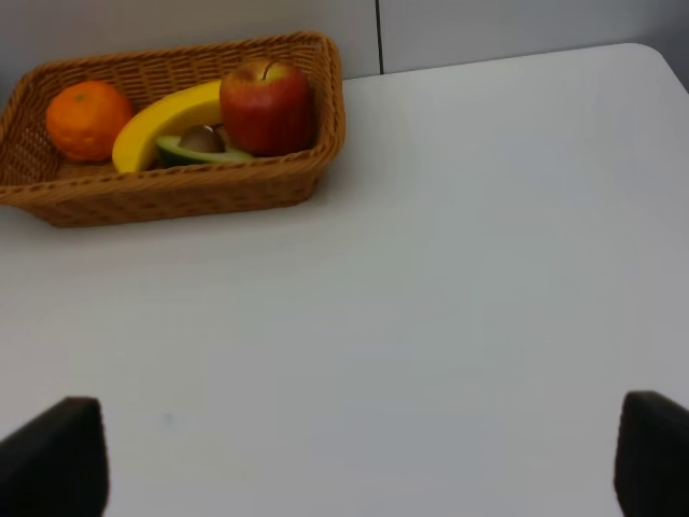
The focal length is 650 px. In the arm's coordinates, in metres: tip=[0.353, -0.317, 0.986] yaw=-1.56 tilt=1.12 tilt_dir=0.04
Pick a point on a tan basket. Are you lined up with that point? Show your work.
Tan basket: pixel (171, 189)
Going straight down, the gripper lands: below the image
Error right in the image ≈ -0.147 m
Error up in the image ≈ 0.308 m
Image right, in the arm's axes = (cos(yaw), sin(yaw)) = (cos(-1.56), sin(-1.56)) = (0.011, -1.000)
Image up, in the arm's axes = (-sin(yaw), cos(yaw)) = (1.000, 0.011)
Move = error right × image right + error up × image up = -0.147 × (0.011, -1.000) + 0.308 × (1.000, 0.011) = (0.306, 0.150) m
New position = tip + move = (0.353, -0.317) + (0.306, 0.150) = (0.659, -0.167) m
Length of the move = √(0.306² + 0.150²) = 0.341 m
Lined up (within 0.02 m)? 0.341 ≥ 0.02, so no
